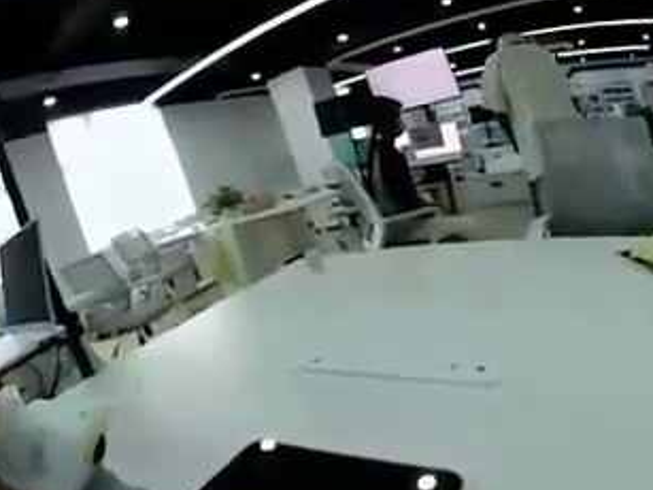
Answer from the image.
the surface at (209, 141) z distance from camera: 228.9 inches
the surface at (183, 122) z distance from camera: 220.4 inches
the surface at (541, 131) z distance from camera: 56.6 inches
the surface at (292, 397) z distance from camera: 20.1 inches
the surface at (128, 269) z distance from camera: 152.1 inches
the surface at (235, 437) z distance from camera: 17.5 inches
